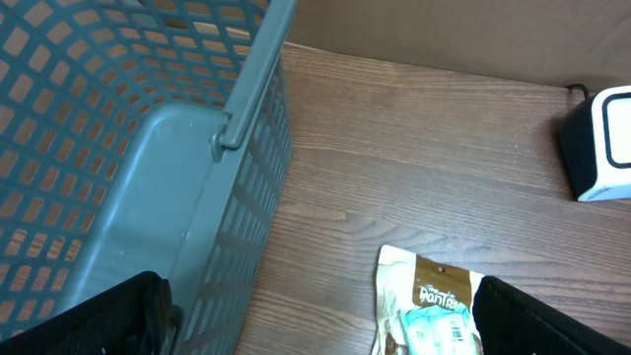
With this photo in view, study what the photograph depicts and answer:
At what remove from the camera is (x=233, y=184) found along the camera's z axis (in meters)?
0.166

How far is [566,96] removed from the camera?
0.462 meters

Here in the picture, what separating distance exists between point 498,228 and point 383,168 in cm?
16.7

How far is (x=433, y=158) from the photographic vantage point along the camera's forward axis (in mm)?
449

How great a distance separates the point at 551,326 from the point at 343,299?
0.356m

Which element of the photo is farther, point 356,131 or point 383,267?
point 356,131

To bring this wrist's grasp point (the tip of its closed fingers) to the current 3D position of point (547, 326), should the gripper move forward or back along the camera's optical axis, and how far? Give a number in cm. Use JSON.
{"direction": "back", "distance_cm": 2.8}

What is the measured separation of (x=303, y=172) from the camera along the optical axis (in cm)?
45.9

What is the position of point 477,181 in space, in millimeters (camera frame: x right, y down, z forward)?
(219, 5, 434)

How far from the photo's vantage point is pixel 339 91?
498 millimetres

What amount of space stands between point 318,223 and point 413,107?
0.222m

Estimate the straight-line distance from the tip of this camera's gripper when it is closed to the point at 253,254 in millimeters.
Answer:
255

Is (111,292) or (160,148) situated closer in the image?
(111,292)

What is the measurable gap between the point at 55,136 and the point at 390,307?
0.403 metres

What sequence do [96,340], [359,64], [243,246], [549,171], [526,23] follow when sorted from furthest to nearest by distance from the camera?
[359,64]
[549,171]
[526,23]
[243,246]
[96,340]

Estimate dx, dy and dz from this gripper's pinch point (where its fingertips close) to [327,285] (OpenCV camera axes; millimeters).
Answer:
(15, 103, 313)

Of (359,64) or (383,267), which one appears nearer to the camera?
(383,267)

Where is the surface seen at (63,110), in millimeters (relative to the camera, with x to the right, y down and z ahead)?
(-264, -70, 330)

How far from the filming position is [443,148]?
17.83 inches

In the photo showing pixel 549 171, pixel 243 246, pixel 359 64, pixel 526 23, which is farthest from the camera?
pixel 359 64

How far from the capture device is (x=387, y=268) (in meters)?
0.389

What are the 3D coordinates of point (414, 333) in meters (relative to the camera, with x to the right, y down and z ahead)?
(0.102, 0.161, 0.331)

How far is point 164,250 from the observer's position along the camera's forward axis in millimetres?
421

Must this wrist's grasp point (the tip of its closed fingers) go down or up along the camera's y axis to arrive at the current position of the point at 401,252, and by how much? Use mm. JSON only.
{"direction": "down", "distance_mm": 60}

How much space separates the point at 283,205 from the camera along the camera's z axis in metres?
0.446

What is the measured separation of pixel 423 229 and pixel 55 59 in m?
0.448

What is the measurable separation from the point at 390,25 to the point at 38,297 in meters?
0.543
